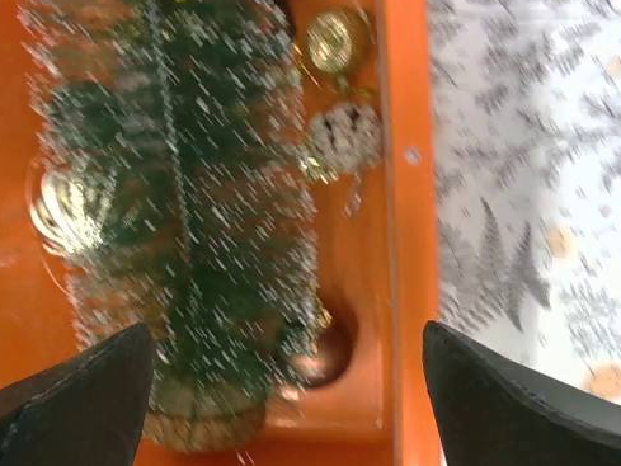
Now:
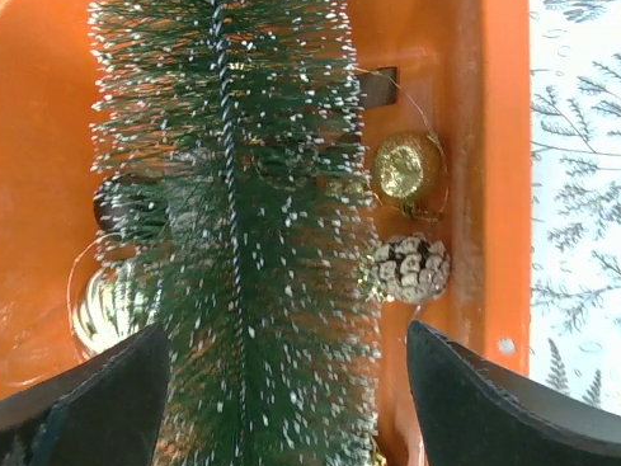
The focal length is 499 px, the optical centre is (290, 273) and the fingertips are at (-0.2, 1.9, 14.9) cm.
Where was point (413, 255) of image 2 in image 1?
[344, 120]
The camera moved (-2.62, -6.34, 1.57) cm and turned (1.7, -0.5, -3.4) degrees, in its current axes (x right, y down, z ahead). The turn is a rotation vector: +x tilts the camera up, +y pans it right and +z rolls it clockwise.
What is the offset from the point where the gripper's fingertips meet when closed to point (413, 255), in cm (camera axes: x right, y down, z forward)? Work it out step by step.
Same point in image 1: (344, 120)
Lens distortion: small
With the camera's turn undone = (344, 120) rotated by (-1.7, 0.5, 3.4) degrees = (356, 139)
Disparity in y = 139 - 255 = -116 px
Pixels from centre = 139 - 273 = -134 px
Depth = (focal length * move down - pixels from centre * move ahead) / disparity = (499 * (-6.34) - (-134) * 1.57) / (-116) = (-3163.66 - (-210.38)) / (-116) = -2953.28 / (-116) = 25.5 cm
Right of the camera = (x - centre x) * depth / focal length = (413 - 290) * 25.5 / 499 = 6.3 cm
Down from the camera = (y - centre y) * depth / focal length = (255 - 273) * 25.5 / 499 = -0.9 cm
From the fingertips = (right, down, depth) - fingertips = (6.3, -0.9, 25.5) - (-0.2, 1.9, 14.9) = (6.5, -2.8, 10.6) cm
Between the fingers? no
